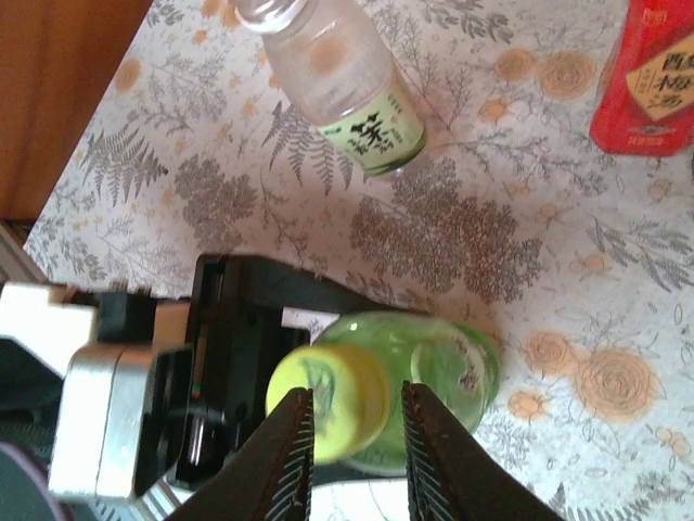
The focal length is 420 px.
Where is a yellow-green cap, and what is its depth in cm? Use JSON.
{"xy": [348, 380], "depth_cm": 10.8}
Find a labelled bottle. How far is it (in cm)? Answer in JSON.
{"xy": [331, 60], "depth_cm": 21.5}
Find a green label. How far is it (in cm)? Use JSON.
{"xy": [382, 135], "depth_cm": 27.4}
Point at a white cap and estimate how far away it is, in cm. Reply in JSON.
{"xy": [266, 16], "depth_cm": 18.6}
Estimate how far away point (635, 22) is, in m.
0.175
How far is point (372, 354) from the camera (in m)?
0.123
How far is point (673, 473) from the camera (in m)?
0.249
